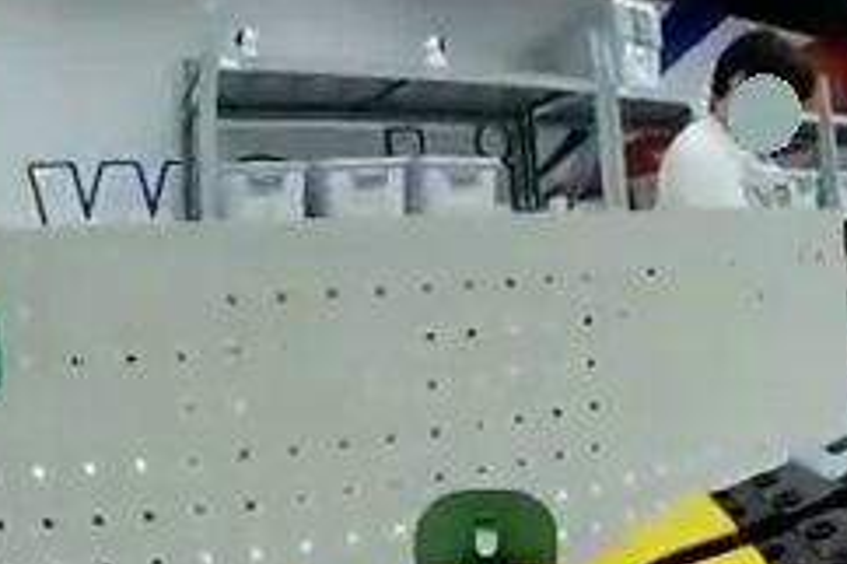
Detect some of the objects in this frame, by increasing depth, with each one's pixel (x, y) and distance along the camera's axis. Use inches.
- white storage bin: [250, 190], 87.1 in
- white storage bin: [355, 187], 92.5 in
- metal shelf rack: [218, 92], 92.5 in
- white storage bin: [446, 187], 97.0 in

